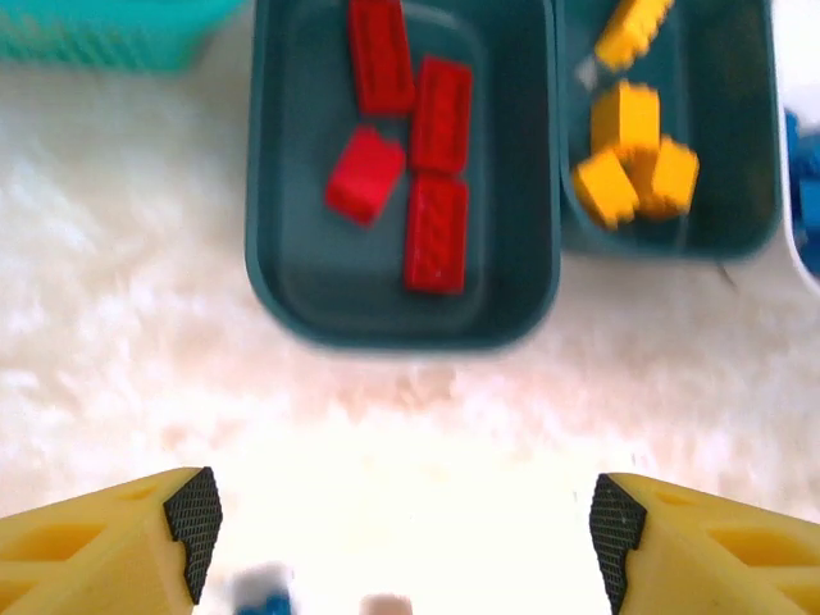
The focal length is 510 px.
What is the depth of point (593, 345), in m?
0.351
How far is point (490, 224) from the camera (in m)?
0.329
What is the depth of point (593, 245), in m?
0.294
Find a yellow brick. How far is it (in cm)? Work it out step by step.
Location: (605, 191)
Edges: (588, 159), (621, 221)
Size in pixels = √((621 - 588)² + (221 - 159)²) = 70 px
Real size ≈ 4.6 cm
Distance from the camera = focal length · real size / size in pixels = 510 · 4.6 / 70 = 33.5 cm
